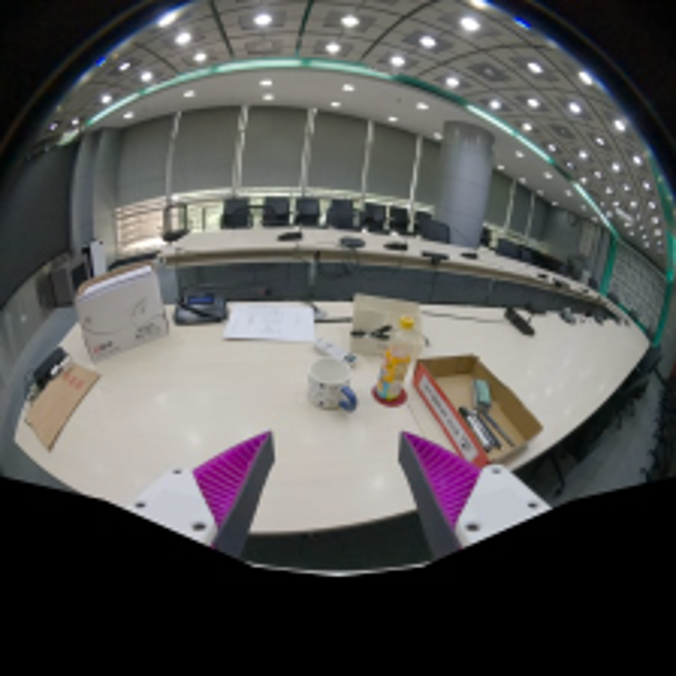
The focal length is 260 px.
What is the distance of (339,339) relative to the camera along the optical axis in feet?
2.758

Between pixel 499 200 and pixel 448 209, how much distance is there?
4291mm

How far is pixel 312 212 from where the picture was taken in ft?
15.497

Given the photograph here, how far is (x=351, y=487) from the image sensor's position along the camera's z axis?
422 millimetres

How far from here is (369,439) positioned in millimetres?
522

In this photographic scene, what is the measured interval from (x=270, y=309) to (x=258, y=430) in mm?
527

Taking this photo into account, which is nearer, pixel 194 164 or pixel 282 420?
pixel 282 420

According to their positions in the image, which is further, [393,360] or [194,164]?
[194,164]

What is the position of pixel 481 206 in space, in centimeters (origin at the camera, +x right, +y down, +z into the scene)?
(253.9, -231.8, 375.4)

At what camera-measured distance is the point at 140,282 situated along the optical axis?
603 millimetres

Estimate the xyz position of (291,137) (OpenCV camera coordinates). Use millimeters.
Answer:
(-937, -3964, 4040)

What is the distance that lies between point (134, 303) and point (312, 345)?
0.584 meters

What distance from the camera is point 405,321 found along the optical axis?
53.1cm

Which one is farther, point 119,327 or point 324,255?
point 324,255

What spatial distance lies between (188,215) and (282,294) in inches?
146.49

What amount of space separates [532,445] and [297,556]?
1.013m

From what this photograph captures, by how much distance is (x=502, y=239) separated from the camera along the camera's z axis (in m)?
3.376

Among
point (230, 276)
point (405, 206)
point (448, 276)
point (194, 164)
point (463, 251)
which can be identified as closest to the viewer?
point (230, 276)

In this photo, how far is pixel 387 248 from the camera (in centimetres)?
214.2

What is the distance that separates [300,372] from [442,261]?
1951 millimetres

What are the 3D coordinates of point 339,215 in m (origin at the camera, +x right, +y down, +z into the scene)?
(0.020, -2.349, 4.735)

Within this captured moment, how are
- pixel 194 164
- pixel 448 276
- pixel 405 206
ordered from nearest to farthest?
pixel 448 276 < pixel 194 164 < pixel 405 206

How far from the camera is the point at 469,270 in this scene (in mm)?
2272
